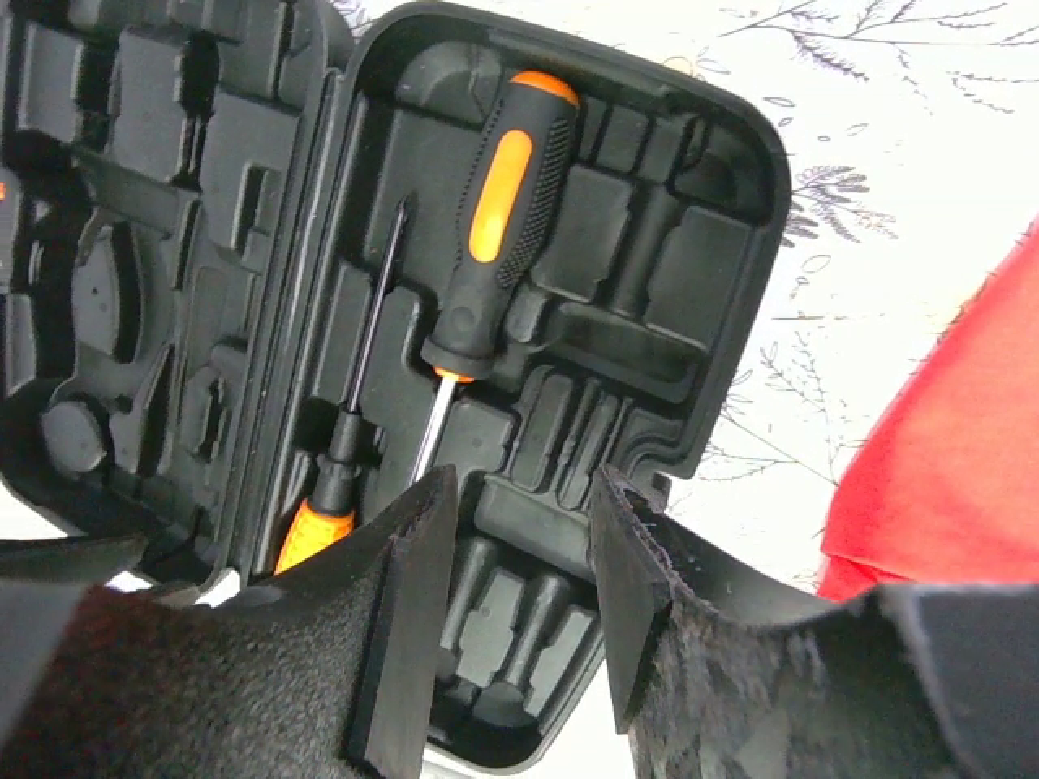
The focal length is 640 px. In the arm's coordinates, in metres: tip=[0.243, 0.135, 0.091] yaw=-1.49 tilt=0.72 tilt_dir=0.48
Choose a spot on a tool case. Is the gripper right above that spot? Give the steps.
Tool case: at (215, 158)
Where the gripper would land: (586, 414)
Offset right in the image ~ -0.139 m
Offset up in the image ~ 0.085 m
Image right, in the arm's axes = (cos(yaw), sin(yaw)) = (cos(-1.49), sin(-1.49)) = (0.081, -0.997)
Image up, in the arm's axes = (-sin(yaw), cos(yaw)) = (0.997, 0.081)
Move = offset right * image right + offset up * image up = -0.139 * (0.081, -0.997) + 0.085 * (0.997, 0.081) = (0.073, 0.145) m
New position = tip + move = (0.243, 0.135) + (0.073, 0.145) = (0.316, 0.280) m
Length of the move = sqrt(0.073**2 + 0.145**2) = 0.162 m
Lined up (within 0.02 m)? 0.162 >= 0.02, so no
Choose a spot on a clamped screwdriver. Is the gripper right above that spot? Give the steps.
Clamped screwdriver: at (513, 190)
Where the gripper would land: (586, 414)
Offset right in the image ~ -0.021 m
Offset up in the image ~ 0.070 m
Image right, in the arm's axes = (cos(yaw), sin(yaw)) = (cos(-1.49), sin(-1.49)) = (0.081, -0.997)
Image up, in the arm's axes = (-sin(yaw), cos(yaw)) = (0.997, 0.081)
Move = offset right * image right + offset up * image up = -0.021 * (0.081, -0.997) + 0.070 * (0.997, 0.081) = (0.068, 0.027) m
New position = tip + move = (0.243, 0.135) + (0.068, 0.027) = (0.311, 0.162) m
Length of the move = sqrt(0.068**2 + 0.027**2) = 0.073 m
Lined up (within 0.02 m)? 0.073 >= 0.02, so no
